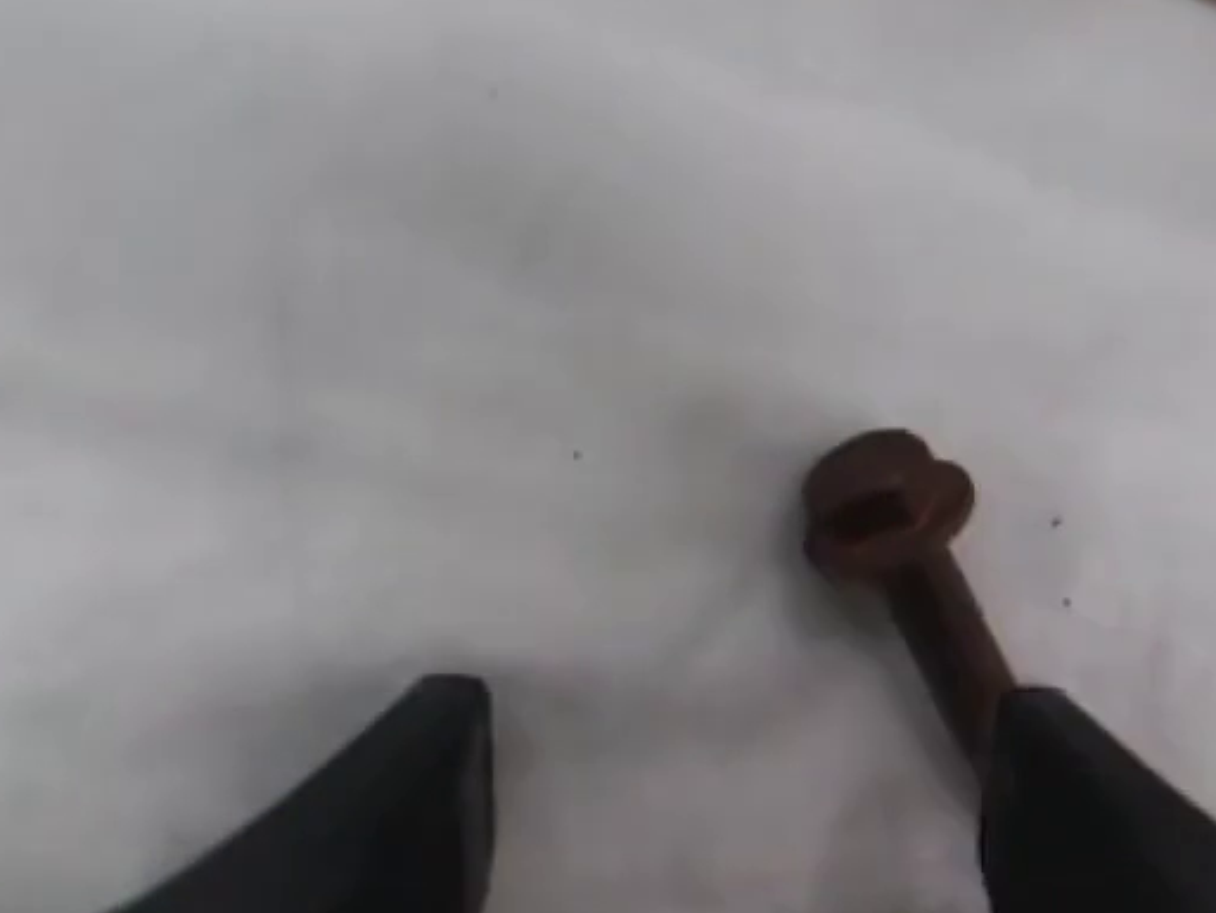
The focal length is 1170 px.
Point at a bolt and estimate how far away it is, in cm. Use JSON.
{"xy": [885, 503], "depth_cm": 13.7}
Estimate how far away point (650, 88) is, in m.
0.13
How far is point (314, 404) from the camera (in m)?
0.12
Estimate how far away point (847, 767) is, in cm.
14.9
